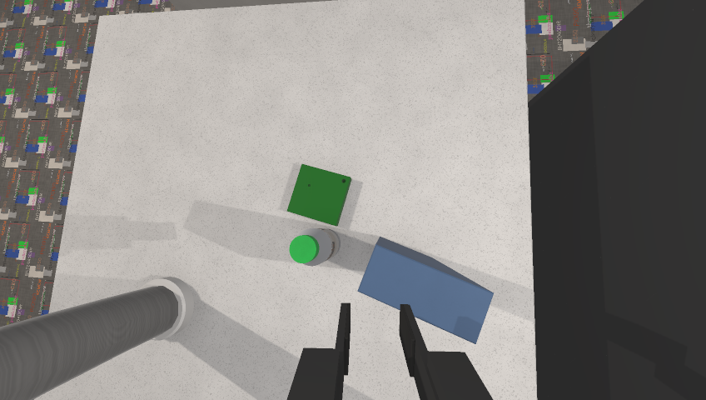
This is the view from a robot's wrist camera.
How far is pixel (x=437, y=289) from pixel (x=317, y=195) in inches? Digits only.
9.8
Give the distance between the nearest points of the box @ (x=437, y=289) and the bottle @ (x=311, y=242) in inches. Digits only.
1.9
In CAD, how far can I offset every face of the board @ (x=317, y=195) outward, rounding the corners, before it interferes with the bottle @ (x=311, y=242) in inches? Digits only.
0.3
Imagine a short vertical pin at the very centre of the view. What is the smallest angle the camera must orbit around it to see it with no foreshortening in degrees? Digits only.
80
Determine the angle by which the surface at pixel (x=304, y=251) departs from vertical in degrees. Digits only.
90
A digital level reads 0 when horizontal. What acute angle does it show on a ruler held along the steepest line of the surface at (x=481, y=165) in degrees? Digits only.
0
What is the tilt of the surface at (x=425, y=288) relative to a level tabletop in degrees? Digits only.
0
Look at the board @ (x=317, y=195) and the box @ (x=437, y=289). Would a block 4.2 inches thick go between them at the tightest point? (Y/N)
N.
